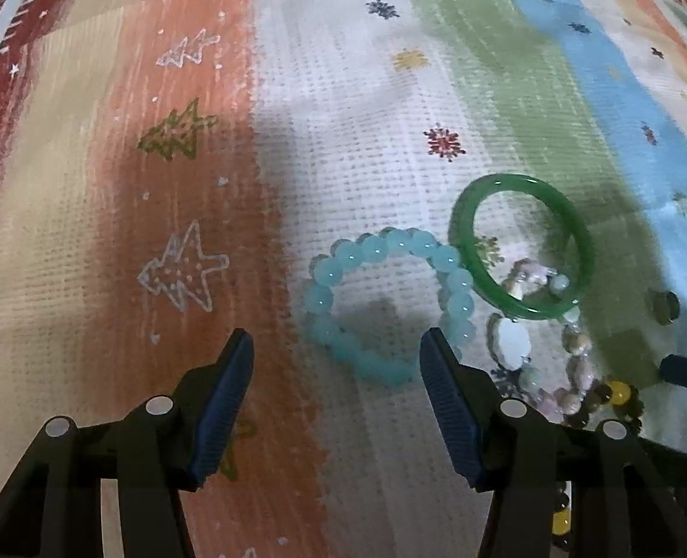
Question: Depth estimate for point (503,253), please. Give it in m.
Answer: It's 0.158 m away.

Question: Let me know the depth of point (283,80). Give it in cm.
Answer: I'd say 17.2 cm.

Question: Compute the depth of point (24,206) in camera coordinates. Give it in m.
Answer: Maybe 0.142 m.

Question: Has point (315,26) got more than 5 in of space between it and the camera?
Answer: yes

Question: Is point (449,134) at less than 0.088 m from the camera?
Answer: no

